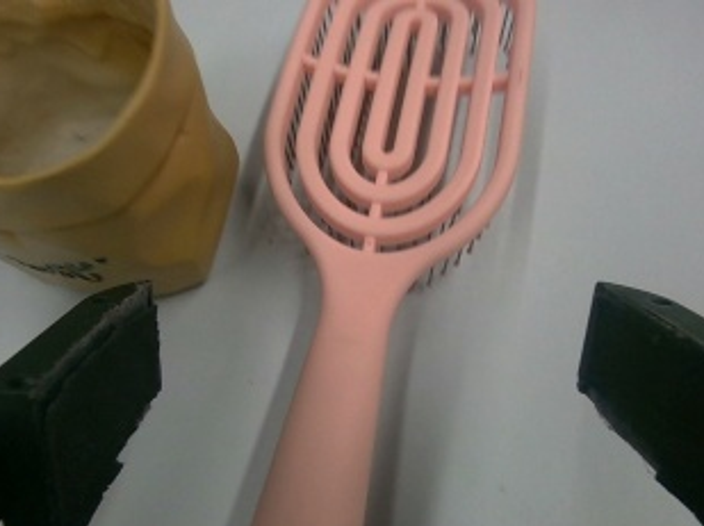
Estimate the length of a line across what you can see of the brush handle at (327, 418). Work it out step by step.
Actual size ≈ 2.2 cm
Edge pixels: (290, 409), (374, 431)
Apparent size = √((374 - 290)² + (431 - 409)²) = 87 px
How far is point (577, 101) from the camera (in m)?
0.184
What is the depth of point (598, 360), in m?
0.087
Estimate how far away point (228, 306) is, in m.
0.165
